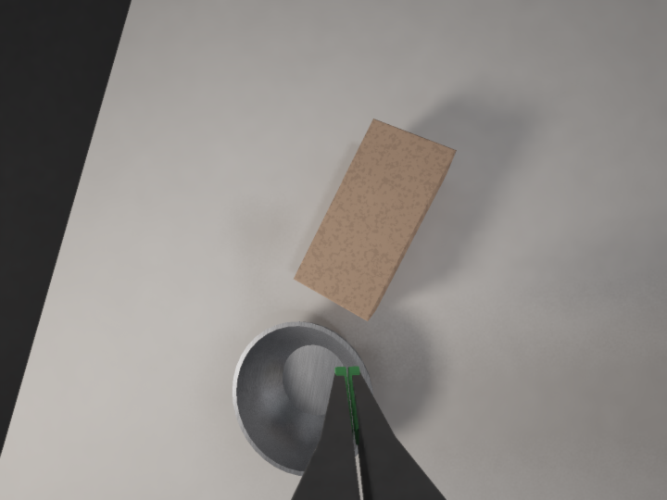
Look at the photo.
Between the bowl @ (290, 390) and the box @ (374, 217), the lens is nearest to the box.
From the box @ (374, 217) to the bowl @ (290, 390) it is fifteen centimetres.
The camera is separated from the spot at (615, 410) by nineteen centimetres.
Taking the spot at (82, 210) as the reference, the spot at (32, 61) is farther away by ten centimetres.
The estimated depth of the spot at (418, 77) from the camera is twenty-three centimetres.
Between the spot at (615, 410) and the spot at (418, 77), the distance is twenty-six centimetres.
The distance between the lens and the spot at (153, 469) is twenty-six centimetres.
